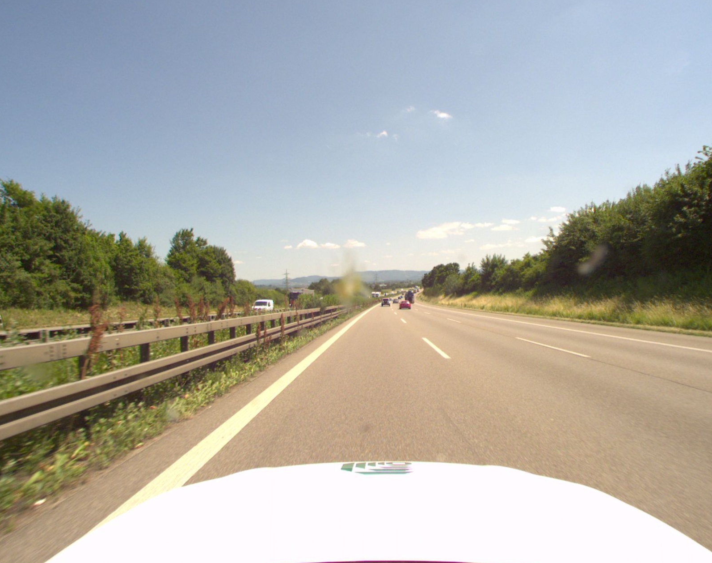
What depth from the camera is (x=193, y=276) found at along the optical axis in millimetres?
64382

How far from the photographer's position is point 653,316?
23199 mm

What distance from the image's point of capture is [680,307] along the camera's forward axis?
23679 mm

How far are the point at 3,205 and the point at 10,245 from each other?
338 centimetres

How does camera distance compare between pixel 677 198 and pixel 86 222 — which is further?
pixel 86 222

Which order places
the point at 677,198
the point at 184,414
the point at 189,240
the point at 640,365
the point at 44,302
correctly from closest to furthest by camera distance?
1. the point at 184,414
2. the point at 640,365
3. the point at 677,198
4. the point at 44,302
5. the point at 189,240

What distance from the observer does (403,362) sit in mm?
10519

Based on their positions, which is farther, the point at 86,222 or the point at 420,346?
the point at 86,222

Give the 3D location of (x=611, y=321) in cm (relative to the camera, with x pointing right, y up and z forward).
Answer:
(1640, -254, 2709)

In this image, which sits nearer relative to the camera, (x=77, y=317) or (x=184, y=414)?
(x=184, y=414)

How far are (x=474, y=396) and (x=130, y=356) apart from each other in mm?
5616

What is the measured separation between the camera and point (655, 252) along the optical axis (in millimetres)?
30597

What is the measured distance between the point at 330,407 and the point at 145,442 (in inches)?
95.2

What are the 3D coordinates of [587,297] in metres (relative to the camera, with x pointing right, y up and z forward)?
(19.59, -1.40, 35.89)

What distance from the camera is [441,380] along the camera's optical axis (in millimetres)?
8128

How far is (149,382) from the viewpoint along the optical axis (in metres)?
5.79

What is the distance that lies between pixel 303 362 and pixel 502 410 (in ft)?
19.9

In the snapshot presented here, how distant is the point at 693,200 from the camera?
88.9ft

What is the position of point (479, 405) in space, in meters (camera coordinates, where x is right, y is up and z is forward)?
(1.78, -1.76, 6.09)

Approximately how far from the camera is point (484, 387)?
7390 mm

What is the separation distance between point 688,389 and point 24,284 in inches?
1625

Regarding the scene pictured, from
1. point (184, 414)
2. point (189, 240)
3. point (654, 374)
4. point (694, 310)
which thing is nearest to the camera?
point (184, 414)

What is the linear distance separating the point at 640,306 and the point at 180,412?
2989 cm
